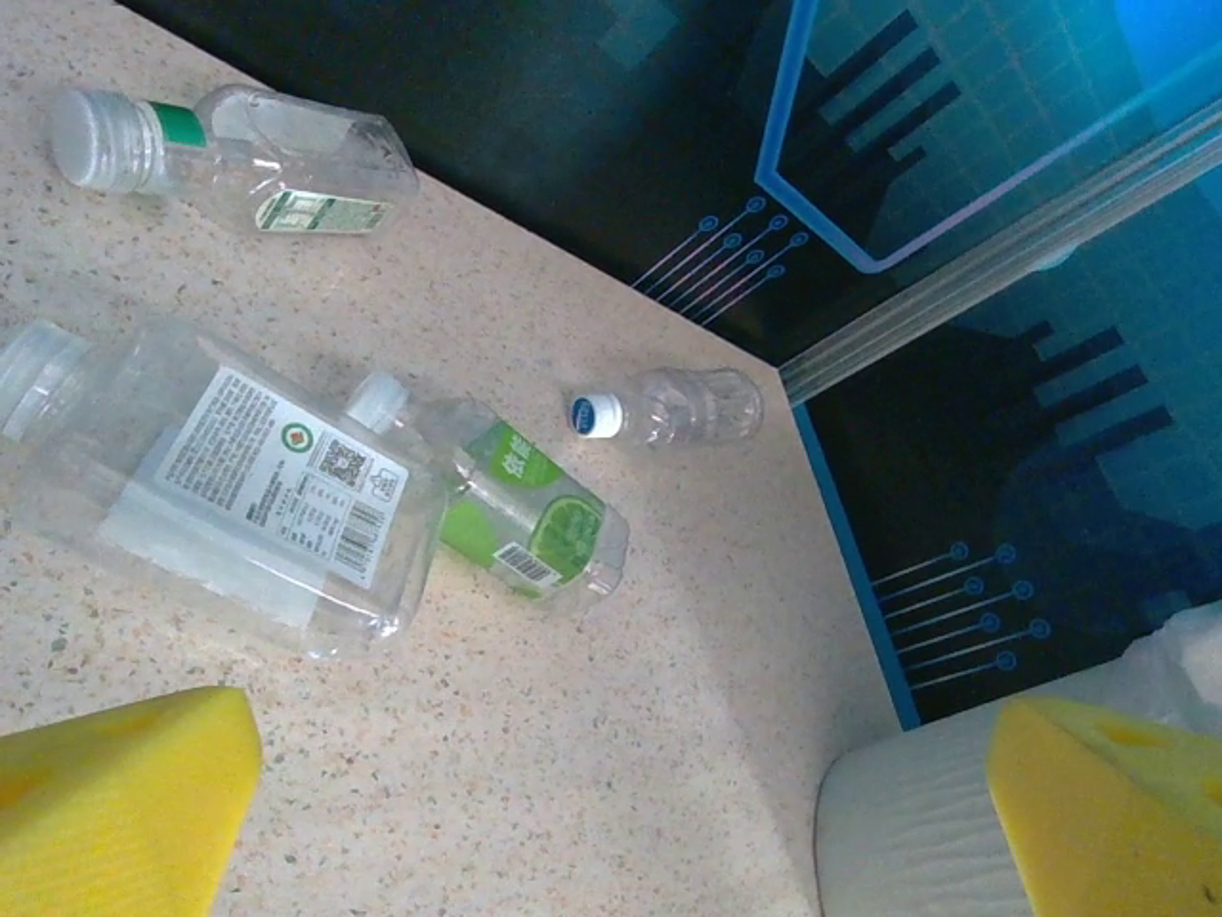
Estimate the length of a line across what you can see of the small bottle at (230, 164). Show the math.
Actual size ≈ 6.4 cm
Edges: (220, 220), (246, 87)
Apparent size = √((246 - 220)² + (220 - 87)²) = 136 px
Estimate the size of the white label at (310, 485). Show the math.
Actual size ≈ 8.2 cm
Edges: (187, 422), (387, 525)
Apparent size = √((387 - 187)² + (525 - 422)²) = 225 px
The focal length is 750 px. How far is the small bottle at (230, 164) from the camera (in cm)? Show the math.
Depth = focal length × actual size / apparent size = 750 × 6.4 / 136 = 35.3 cm
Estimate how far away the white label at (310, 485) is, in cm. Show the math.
Depth = focal length × actual size / apparent size = 750 × 8.2 / 225 = 27.3 cm
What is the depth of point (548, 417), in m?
0.503
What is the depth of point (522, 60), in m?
0.479
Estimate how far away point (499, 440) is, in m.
0.369
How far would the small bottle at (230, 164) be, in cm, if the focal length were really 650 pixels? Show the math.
Depth = focal length × actual size / apparent size = 650 × 6.4 / 136 = 30.6 cm
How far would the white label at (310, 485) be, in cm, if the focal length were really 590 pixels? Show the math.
Depth = focal length × actual size / apparent size = 590 × 8.2 / 225 = 21.5 cm
